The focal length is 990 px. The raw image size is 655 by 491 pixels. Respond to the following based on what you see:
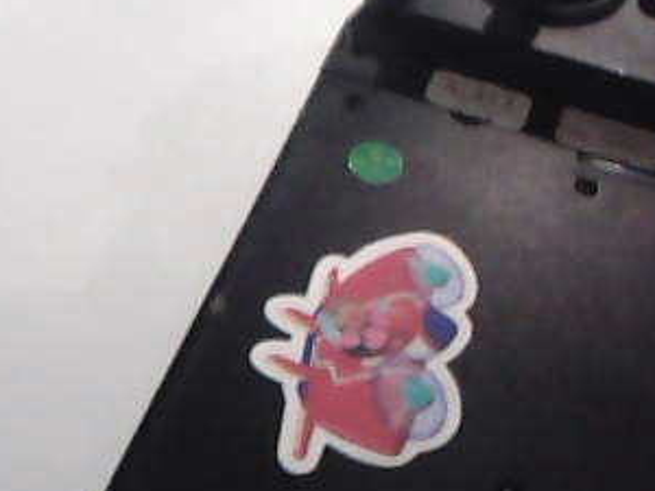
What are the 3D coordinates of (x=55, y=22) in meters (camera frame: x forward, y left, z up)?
(0.228, 0.064, 0.053)

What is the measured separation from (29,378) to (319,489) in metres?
0.06

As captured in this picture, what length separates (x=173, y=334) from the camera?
0.19 meters

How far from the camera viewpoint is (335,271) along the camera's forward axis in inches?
6.86

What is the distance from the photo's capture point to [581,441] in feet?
0.54

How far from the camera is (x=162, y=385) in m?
0.16

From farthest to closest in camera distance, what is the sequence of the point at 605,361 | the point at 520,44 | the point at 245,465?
the point at 520,44 > the point at 605,361 > the point at 245,465

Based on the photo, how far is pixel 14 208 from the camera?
0.649 feet

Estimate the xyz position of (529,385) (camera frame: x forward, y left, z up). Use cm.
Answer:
(16.9, -3.3, -2.3)

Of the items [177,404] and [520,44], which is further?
[520,44]

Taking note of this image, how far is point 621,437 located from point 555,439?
0.01 m

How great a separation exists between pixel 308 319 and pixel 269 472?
2.8 cm

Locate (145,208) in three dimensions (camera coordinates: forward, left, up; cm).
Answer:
(20.5, 3.8, 0.8)

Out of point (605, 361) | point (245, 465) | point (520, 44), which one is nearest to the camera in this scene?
point (245, 465)

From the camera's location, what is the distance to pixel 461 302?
0.576 ft

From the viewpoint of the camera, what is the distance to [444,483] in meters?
0.16

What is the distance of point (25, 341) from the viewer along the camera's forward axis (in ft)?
0.60

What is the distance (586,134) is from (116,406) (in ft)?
0.34

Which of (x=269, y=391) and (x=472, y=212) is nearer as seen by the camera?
(x=269, y=391)

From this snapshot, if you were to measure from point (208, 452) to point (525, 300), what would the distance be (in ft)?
0.21

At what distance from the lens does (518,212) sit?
0.19 m

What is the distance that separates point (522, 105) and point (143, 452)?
104 millimetres
